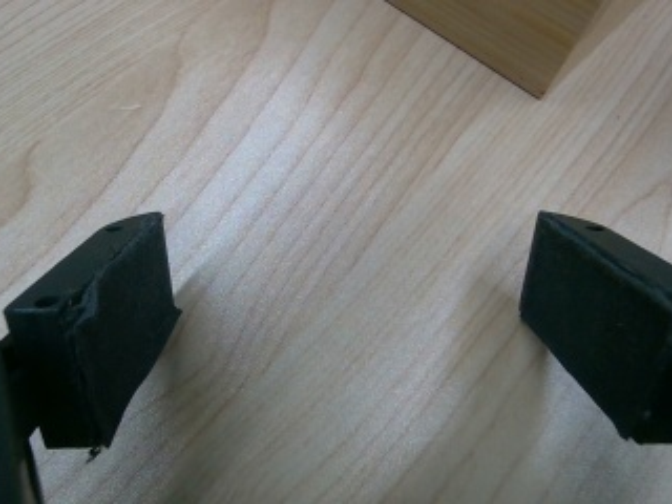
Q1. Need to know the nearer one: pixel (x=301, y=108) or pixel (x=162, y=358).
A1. Pixel (x=162, y=358).

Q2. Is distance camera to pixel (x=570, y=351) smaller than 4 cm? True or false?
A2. False.

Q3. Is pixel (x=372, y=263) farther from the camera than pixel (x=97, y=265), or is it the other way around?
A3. Pixel (x=372, y=263).

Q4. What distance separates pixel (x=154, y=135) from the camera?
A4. About 11.8 cm.

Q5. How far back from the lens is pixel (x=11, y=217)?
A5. About 10.7 cm.

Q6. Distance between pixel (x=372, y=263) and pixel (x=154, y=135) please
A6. About 6.7 cm.

